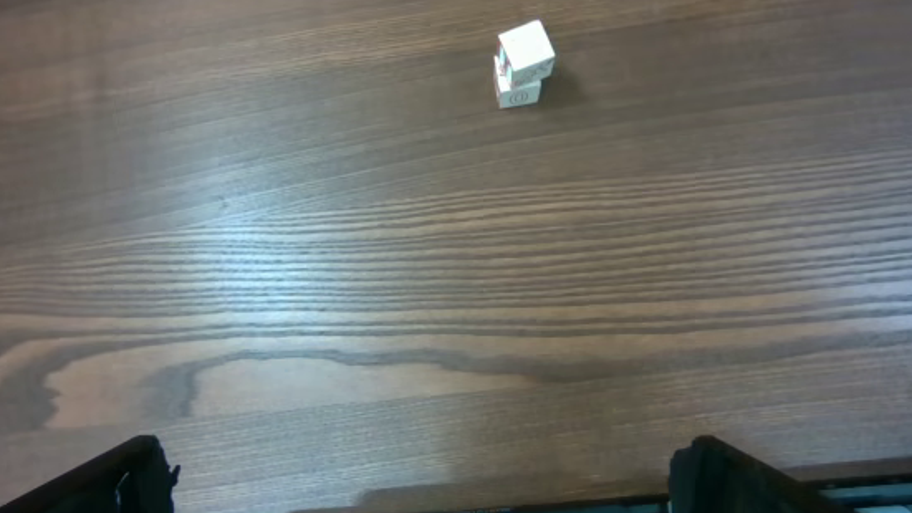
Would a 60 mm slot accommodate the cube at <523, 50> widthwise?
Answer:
Yes.
